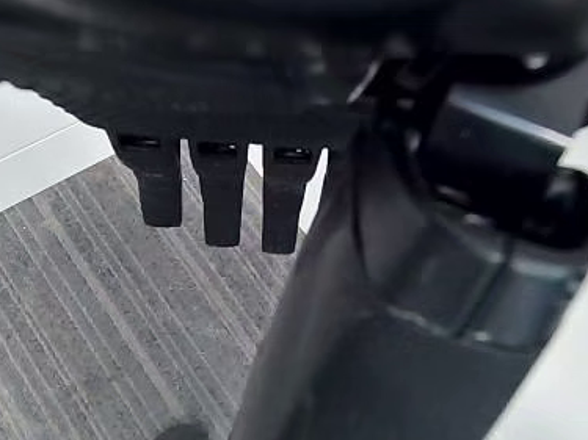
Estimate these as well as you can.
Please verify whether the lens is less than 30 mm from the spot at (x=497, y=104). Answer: No.
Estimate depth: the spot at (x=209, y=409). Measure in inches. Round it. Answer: Maybe 23 in.
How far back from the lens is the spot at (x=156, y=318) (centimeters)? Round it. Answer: Roughly 63 cm from the viewpoint.
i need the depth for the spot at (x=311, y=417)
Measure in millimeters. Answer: I'd estimate 66 mm.
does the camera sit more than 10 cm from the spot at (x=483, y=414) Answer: No.
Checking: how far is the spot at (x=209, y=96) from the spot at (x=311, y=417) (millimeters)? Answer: Just about 46 mm.
